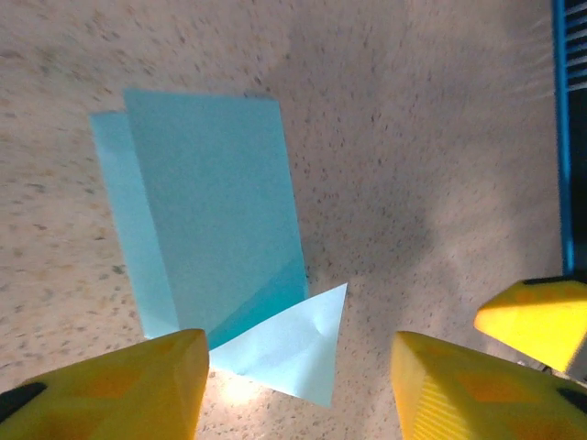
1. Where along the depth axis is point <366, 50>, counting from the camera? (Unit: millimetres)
255 mm
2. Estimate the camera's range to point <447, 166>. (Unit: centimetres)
32.3 cm
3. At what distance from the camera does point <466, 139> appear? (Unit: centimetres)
34.4 cm
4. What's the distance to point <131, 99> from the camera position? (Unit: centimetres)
15.5 cm
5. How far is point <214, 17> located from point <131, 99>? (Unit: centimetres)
6.7 cm
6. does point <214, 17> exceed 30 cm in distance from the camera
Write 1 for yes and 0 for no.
0
